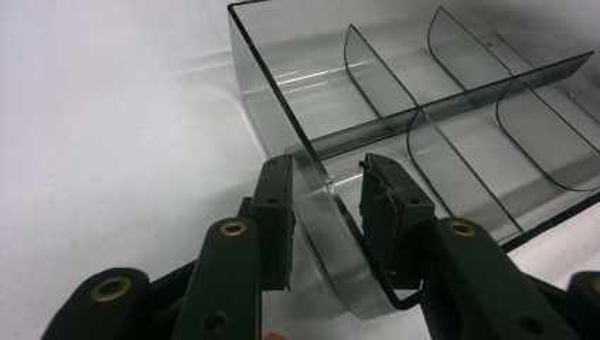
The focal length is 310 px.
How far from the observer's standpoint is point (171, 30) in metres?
0.177

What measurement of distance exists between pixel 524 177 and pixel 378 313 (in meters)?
0.119

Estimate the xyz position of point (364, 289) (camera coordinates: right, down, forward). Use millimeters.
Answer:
(15, 29, 74)

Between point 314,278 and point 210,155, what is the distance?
0.069 metres

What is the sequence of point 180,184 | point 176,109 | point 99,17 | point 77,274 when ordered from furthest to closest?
point 99,17 > point 176,109 > point 180,184 > point 77,274

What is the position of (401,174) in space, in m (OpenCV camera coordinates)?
(0.027, 0.001, 0.082)

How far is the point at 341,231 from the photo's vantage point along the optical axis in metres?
0.074

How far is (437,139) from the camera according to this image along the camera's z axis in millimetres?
125

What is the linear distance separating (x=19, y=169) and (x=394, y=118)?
0.505ft

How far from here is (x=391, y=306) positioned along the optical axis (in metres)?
0.062

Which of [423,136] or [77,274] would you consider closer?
[77,274]

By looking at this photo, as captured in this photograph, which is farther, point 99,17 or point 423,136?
point 99,17

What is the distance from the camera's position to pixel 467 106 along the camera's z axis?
153 millimetres

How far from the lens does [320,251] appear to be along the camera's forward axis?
0.111 metres

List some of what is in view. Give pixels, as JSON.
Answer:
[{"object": "clear divided box", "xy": [425, 99]}]

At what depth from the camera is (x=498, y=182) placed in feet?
0.472

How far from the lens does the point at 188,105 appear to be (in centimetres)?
15.0

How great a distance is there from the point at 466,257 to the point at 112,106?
0.156m
